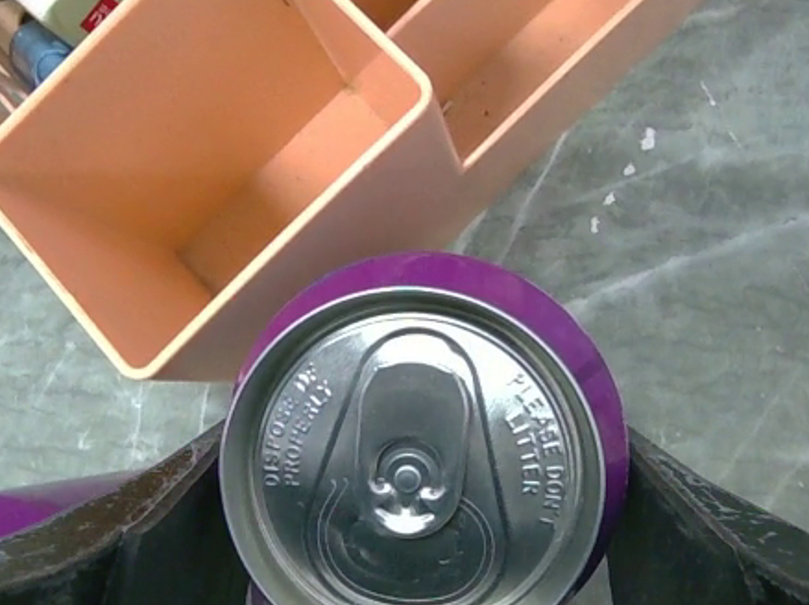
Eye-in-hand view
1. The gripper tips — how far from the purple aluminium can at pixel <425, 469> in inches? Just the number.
1.9
